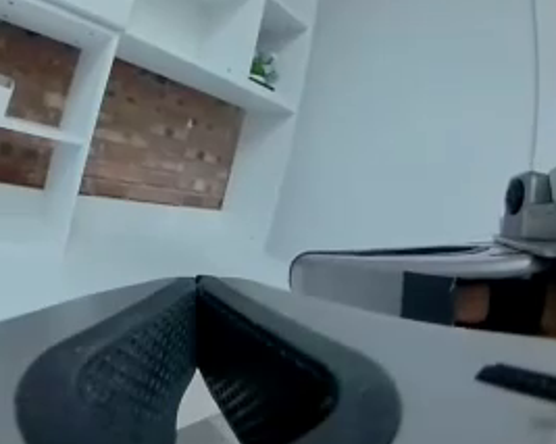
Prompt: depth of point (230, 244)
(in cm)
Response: 115.2 centimetres or so.

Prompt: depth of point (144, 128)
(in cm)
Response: 96.5 centimetres or so.

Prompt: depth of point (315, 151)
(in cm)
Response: 142.7 centimetres or so.

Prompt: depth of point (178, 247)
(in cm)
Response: 93.7 centimetres or so.

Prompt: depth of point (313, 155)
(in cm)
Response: 143.5 centimetres or so.

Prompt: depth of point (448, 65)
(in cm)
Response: 110.0 centimetres or so.

